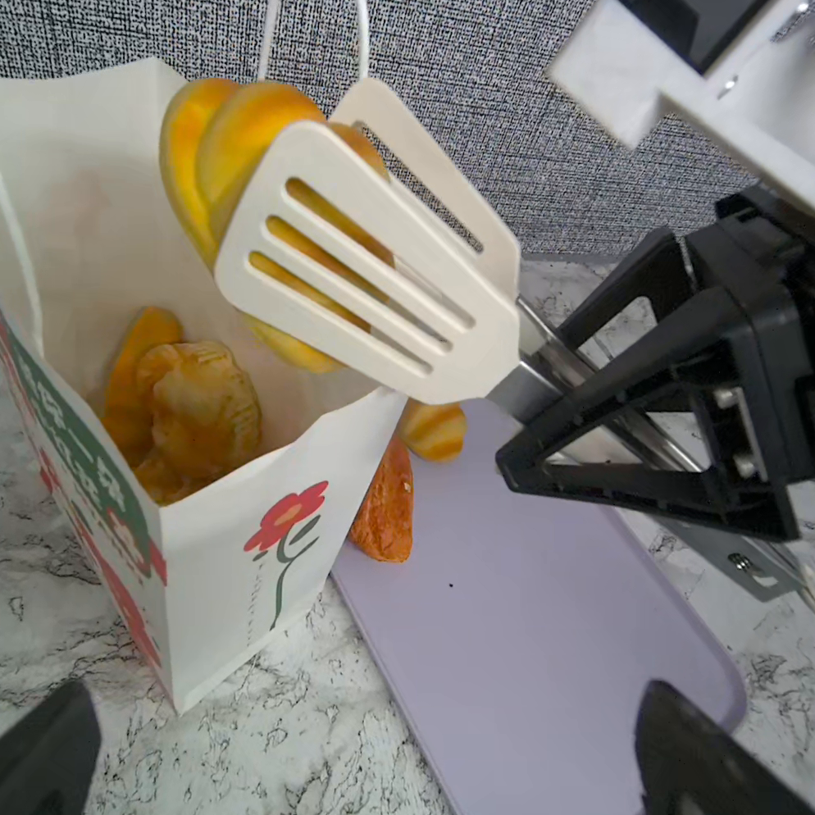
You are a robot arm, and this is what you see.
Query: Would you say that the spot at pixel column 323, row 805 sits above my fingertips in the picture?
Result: no
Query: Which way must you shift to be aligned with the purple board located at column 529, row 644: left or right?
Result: right
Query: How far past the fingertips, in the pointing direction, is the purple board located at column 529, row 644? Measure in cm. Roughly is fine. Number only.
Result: 24
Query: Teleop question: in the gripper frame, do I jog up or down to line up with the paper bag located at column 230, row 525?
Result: down
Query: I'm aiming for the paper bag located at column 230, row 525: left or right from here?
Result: left
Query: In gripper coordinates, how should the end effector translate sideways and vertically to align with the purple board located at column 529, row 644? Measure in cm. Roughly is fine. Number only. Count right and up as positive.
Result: [13, -26]
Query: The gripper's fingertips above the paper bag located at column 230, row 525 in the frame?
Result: no
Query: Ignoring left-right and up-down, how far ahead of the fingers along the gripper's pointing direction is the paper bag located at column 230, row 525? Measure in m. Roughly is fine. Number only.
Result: 0.08
